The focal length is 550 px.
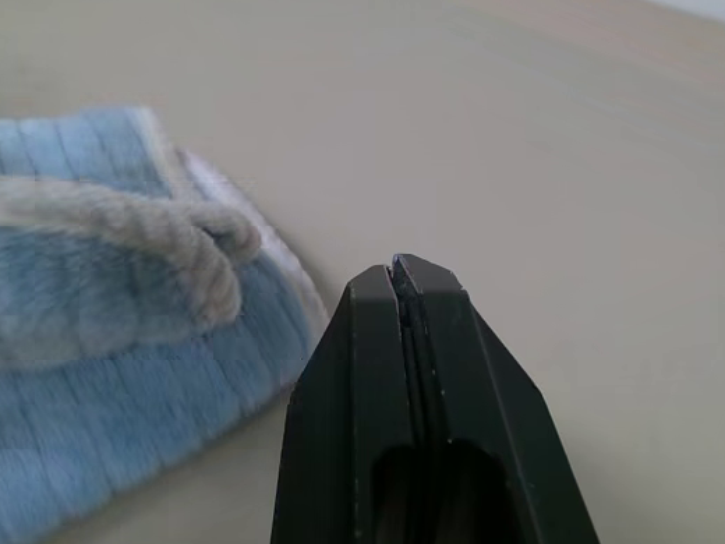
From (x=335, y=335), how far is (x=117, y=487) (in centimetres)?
7.7

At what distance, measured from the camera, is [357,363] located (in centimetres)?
6.6

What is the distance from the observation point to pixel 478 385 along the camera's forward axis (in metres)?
0.064

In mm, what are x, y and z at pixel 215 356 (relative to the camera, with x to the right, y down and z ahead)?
(-36, 20, 133)

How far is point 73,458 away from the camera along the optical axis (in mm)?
118

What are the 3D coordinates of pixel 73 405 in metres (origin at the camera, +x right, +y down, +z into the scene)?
(-0.065, 0.030, 0.121)

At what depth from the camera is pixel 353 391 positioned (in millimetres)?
64

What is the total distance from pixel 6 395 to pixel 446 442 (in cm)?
10.5

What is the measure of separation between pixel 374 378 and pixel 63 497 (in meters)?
0.089

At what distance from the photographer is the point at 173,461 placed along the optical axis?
12.2 cm

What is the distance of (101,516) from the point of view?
11.7cm

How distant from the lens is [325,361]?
0.070m

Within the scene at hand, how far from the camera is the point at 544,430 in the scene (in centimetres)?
6.4

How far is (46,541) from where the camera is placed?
11.3 cm

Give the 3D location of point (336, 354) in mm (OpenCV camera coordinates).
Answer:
(-3, 10, 70)
